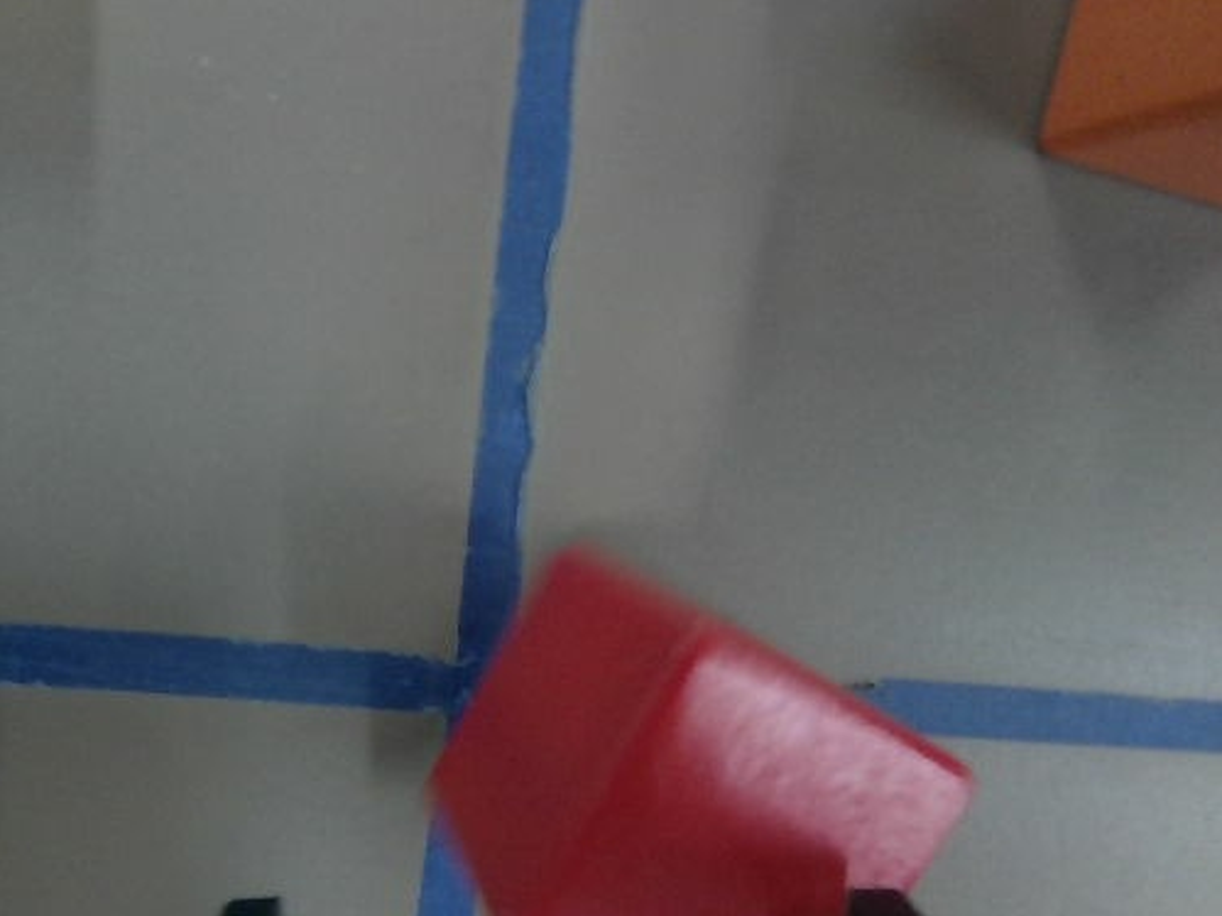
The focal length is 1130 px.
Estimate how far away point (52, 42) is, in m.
0.168
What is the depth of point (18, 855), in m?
0.186
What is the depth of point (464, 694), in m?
0.191
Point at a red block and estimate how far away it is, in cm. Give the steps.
Pixel: (667, 802)
Opposite edges: (476, 696), (843, 908)
Apparent size = sqrt((843 - 476)**2 + (908 - 696)**2) = 424 px
Real size ~ 6.0 cm
Distance = focal length * real size / apparent size = 1130 * 6.0 / 424 = 16.0 cm
